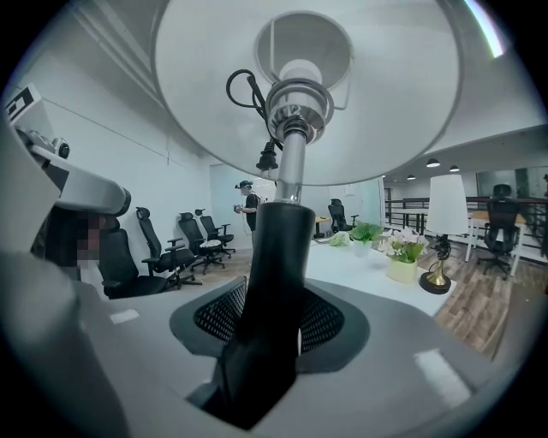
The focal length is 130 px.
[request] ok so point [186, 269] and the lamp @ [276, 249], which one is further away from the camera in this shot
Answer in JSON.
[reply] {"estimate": "point [186, 269]"}
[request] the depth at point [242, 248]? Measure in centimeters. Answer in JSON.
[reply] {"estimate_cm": 322.2}
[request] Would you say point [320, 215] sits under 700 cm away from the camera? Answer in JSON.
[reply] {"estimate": true}
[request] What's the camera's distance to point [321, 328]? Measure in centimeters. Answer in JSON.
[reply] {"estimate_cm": 6.3}
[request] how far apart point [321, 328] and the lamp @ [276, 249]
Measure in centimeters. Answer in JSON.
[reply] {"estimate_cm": 5.9}
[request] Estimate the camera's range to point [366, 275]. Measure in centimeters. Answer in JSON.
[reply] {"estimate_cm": 43.4}
